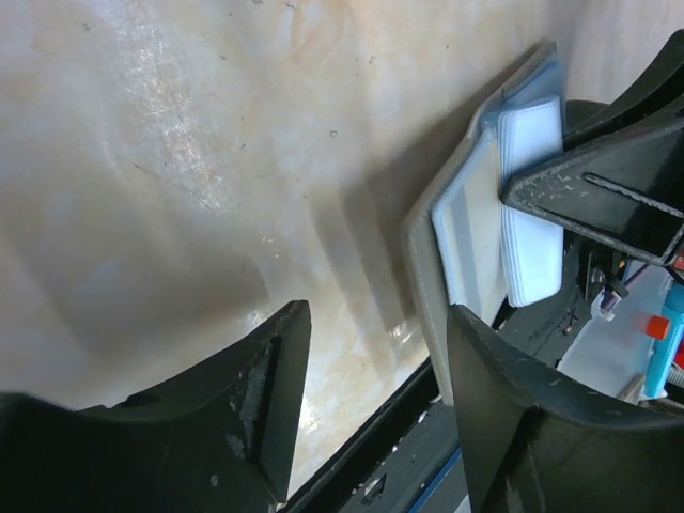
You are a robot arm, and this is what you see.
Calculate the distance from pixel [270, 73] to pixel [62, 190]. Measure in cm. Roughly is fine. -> 6 cm.
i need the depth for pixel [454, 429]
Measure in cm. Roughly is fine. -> 29 cm.
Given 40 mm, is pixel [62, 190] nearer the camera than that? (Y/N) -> N.
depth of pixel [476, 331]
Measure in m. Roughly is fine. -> 0.11 m.
